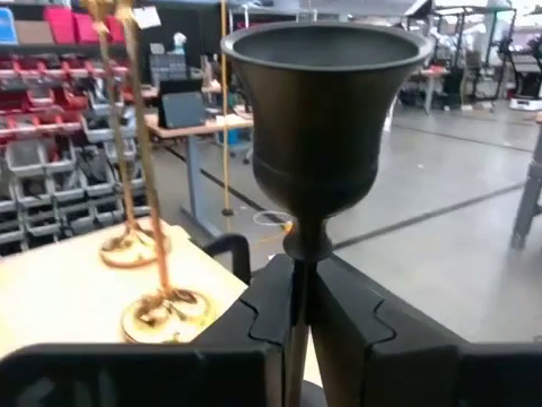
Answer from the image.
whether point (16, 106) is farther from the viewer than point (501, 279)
no
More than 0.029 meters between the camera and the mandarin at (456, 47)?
not found
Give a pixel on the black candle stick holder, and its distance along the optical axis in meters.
(325, 102), 0.07 meters
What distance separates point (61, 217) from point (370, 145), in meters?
2.06 meters
